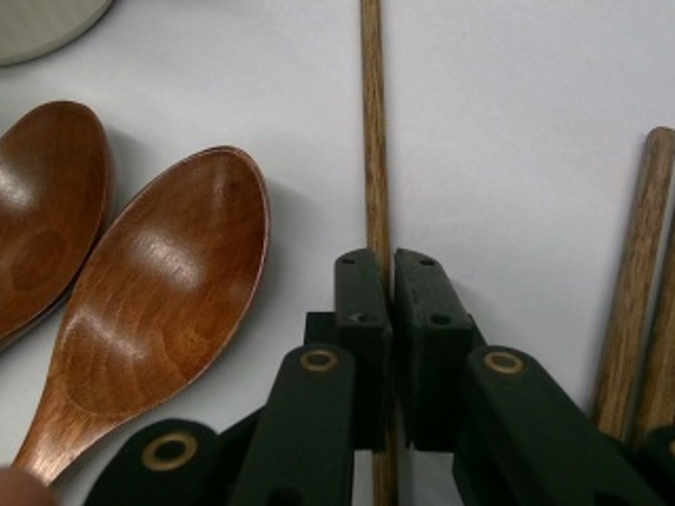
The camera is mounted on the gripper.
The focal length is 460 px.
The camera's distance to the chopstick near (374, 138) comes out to 0.13 meters.
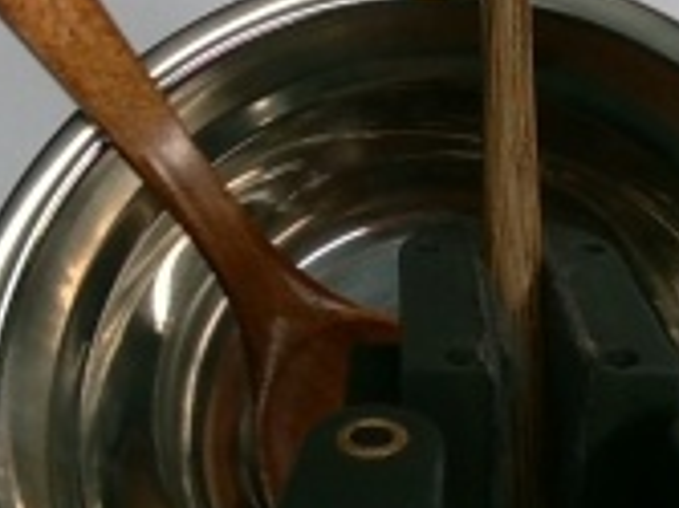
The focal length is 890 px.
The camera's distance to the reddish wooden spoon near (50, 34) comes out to 0.13 meters.
